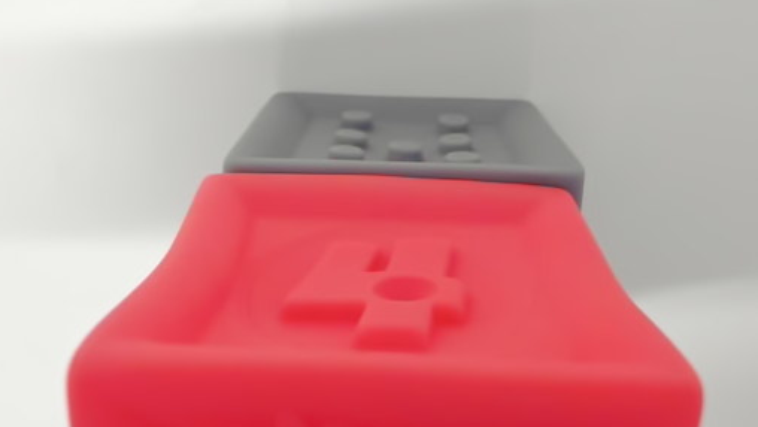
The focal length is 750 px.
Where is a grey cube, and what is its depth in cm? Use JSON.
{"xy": [479, 139], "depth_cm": 14.0}
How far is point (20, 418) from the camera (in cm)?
18.6
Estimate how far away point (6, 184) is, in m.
0.168
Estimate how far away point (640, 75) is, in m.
0.159
